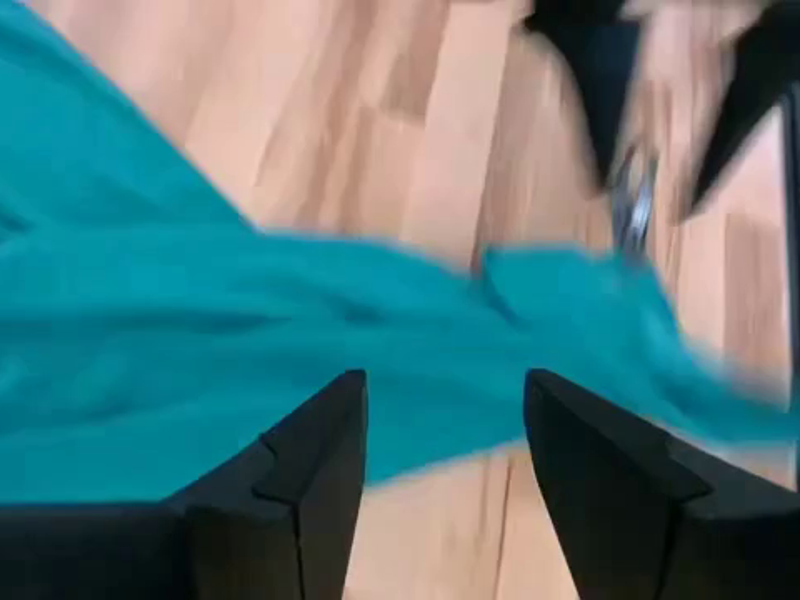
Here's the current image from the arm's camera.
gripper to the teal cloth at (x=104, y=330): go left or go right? left
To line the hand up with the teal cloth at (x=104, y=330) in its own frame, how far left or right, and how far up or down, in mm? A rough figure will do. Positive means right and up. [-158, -47]
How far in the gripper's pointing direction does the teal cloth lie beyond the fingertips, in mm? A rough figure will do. 147
